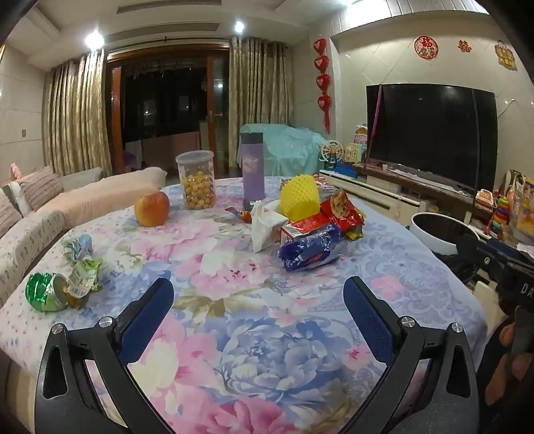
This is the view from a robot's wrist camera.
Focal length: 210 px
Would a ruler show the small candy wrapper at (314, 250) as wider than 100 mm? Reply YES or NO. NO
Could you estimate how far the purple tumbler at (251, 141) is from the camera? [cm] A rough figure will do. 52
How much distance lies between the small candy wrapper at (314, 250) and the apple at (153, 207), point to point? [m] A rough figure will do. 0.35
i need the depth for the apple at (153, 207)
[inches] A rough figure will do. 17
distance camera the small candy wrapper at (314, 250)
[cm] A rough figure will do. 27
